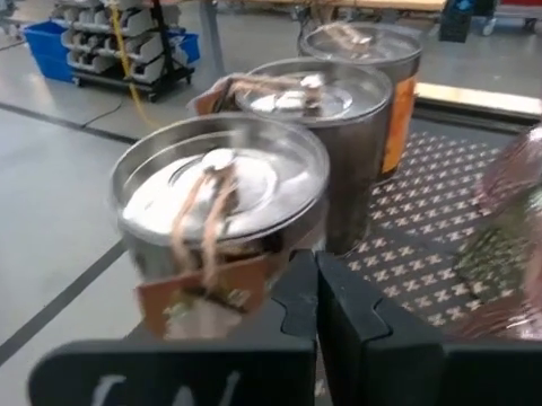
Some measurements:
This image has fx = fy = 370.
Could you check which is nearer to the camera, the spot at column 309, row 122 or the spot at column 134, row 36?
spot at column 309, row 122

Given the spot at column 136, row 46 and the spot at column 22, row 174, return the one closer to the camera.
spot at column 22, row 174

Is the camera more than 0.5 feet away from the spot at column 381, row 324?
no

